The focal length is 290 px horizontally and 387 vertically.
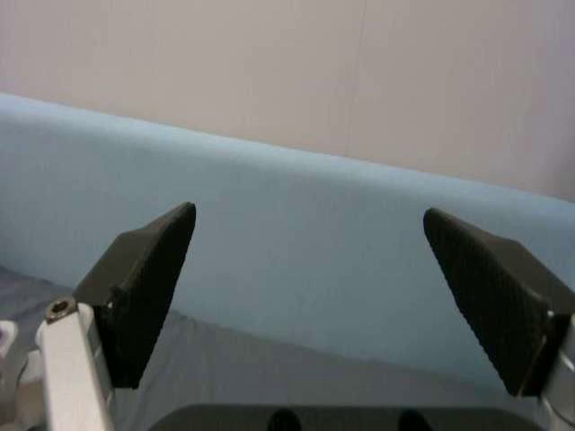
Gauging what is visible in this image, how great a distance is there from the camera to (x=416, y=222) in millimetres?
409

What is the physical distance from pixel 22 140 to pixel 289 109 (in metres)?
0.419

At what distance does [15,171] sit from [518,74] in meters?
0.807

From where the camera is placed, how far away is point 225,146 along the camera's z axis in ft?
1.381

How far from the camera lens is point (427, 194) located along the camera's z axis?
1.290 feet

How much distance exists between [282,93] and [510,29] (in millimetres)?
366

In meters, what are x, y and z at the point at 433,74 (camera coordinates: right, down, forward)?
(0.242, -0.174, 0.476)

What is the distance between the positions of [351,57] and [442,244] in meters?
0.428

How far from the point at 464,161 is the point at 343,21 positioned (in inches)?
10.56

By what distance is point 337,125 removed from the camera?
50.3 centimetres

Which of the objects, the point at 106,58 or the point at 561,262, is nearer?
the point at 561,262

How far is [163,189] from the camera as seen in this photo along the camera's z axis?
43.8cm

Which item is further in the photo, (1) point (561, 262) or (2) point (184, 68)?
(2) point (184, 68)

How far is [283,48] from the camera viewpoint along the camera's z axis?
1.622 ft

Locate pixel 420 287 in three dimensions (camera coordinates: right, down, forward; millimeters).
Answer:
(203, 80, 438)

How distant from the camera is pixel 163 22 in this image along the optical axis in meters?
0.510

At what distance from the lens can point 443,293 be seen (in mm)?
439

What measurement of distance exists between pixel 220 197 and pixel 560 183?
55.3cm

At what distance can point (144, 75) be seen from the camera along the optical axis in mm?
525

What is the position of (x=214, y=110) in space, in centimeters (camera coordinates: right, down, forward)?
(-12.8, -14.2, 52.2)
